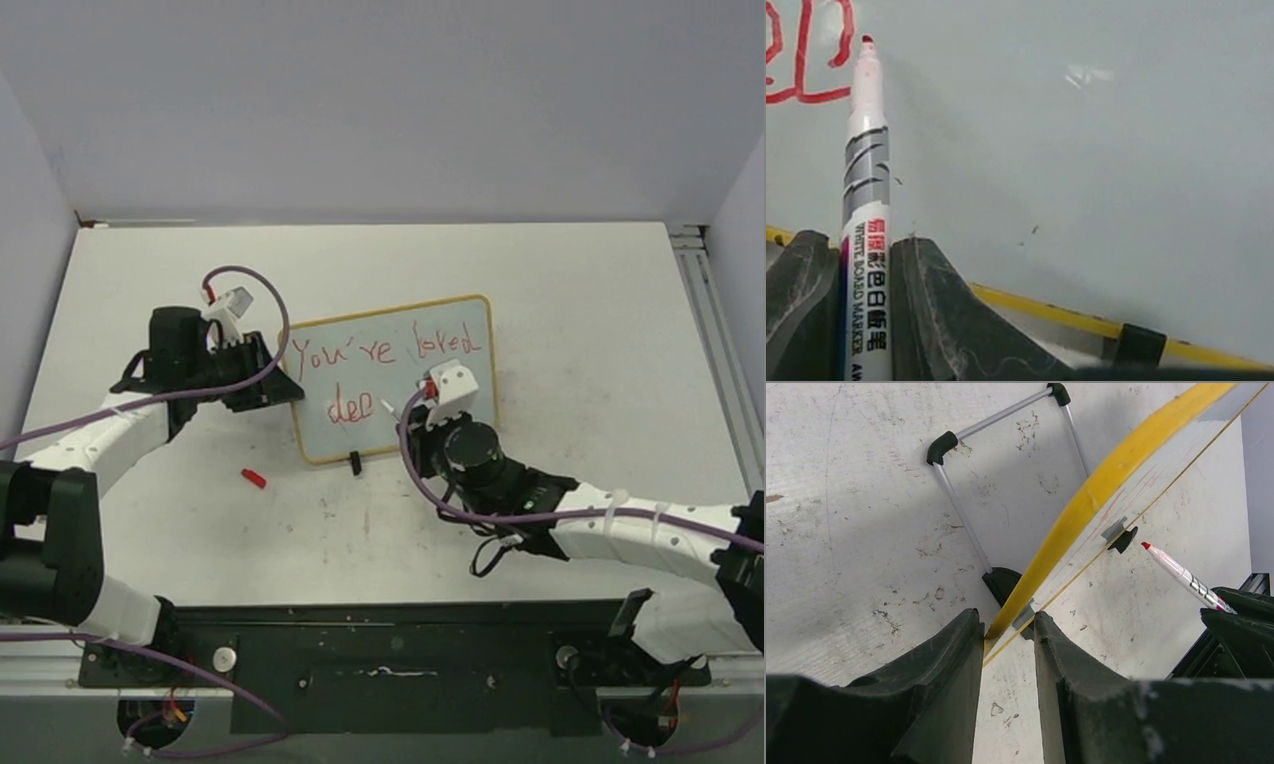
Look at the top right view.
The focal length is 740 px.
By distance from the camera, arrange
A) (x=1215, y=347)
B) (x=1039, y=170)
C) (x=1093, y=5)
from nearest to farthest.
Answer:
1. (x=1093, y=5)
2. (x=1039, y=170)
3. (x=1215, y=347)

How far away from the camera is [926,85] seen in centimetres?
21.5

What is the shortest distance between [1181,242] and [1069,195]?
0.035 metres

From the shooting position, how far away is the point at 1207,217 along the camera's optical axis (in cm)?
22.2

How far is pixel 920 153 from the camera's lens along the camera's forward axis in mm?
226

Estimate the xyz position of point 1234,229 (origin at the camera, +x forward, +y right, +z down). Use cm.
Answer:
(22.3, 5.9, 1.1)

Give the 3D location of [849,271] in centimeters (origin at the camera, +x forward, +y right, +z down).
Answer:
(13.2, -3.1, 1.5)

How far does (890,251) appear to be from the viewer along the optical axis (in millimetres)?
131

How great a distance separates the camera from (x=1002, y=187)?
0.228m

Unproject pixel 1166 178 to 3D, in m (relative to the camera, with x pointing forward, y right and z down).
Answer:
(0.218, 0.040, -0.004)

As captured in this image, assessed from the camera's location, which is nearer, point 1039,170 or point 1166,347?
point 1039,170

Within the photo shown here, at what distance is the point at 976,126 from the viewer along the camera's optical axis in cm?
21.9

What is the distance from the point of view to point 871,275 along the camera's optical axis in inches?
5.12

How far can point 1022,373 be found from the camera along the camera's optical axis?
79 mm

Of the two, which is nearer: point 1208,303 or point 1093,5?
point 1093,5

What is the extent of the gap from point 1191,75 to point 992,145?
58mm

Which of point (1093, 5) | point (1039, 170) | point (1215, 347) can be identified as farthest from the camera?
point (1215, 347)

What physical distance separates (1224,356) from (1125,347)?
3.0 centimetres

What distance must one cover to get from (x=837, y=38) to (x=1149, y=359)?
13.7 centimetres

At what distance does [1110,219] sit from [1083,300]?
31mm

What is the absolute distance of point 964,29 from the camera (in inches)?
8.05

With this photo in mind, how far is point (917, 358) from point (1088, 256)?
0.499ft
